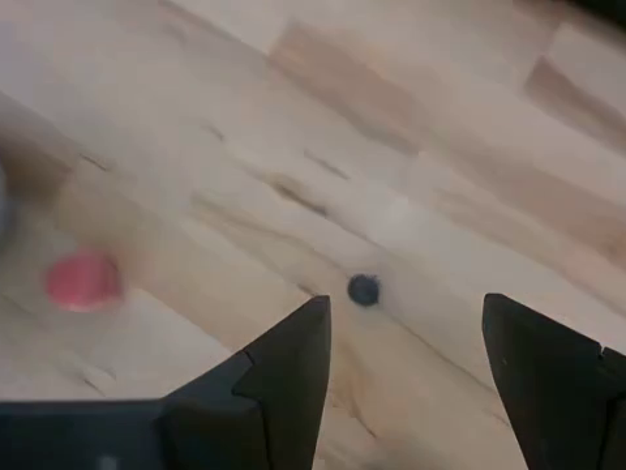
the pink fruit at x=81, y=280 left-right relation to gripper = Left.
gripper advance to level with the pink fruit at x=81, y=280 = 80 mm.
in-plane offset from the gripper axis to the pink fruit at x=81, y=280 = Left by 144 mm and down by 32 mm.
